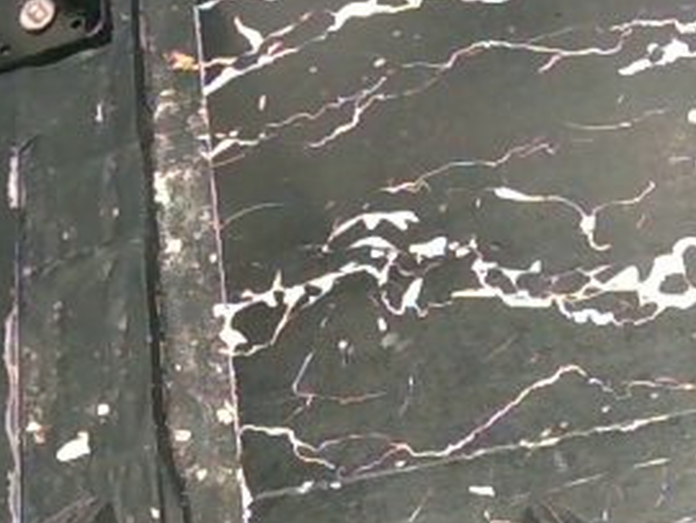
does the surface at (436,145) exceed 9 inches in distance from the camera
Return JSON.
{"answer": true}
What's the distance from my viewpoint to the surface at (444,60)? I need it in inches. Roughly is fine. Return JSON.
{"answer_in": 17}
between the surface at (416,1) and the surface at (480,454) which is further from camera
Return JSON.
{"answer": "surface at (416,1)"}
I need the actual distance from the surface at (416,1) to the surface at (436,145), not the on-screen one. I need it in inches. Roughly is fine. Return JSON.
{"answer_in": 3}
